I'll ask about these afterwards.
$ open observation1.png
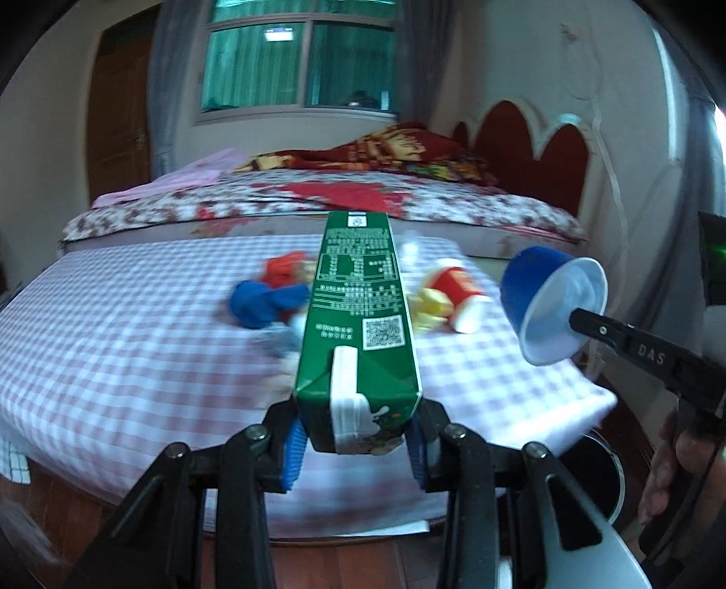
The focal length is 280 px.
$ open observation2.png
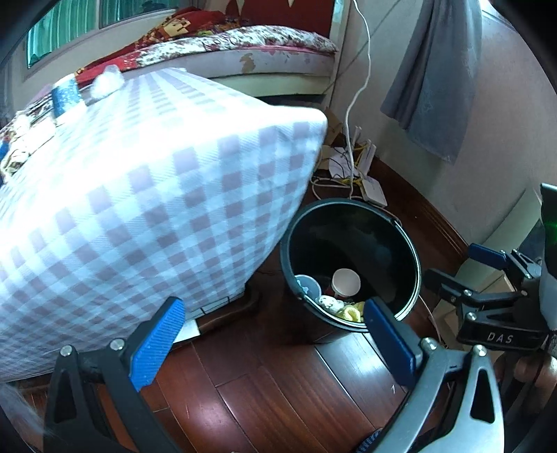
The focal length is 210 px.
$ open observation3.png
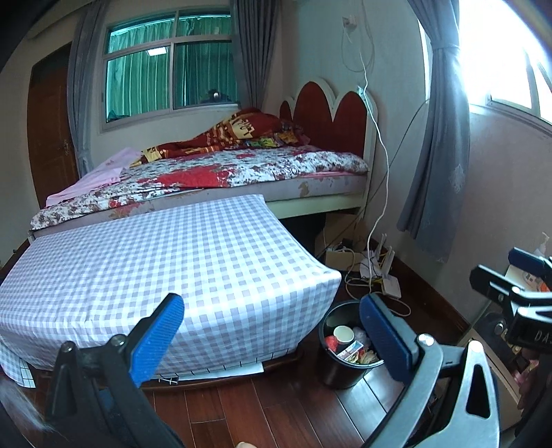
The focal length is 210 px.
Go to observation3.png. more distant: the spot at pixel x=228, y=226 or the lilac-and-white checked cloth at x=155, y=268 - The spot at pixel x=228, y=226
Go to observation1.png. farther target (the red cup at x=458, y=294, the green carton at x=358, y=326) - The red cup
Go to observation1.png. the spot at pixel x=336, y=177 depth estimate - 0.93 m
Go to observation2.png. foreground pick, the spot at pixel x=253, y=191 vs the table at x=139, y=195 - The table at x=139, y=195
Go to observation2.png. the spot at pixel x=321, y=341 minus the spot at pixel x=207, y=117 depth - 0.30 m
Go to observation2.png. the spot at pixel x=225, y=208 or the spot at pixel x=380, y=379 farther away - The spot at pixel x=380, y=379
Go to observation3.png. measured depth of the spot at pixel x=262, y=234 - 0.56 m
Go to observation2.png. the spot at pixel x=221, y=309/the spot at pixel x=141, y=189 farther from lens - The spot at pixel x=221, y=309
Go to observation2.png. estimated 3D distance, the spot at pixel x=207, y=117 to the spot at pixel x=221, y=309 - 0.34 m
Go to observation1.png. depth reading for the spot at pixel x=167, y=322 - 0.31 m
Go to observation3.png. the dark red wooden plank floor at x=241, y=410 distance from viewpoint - 0.49 m
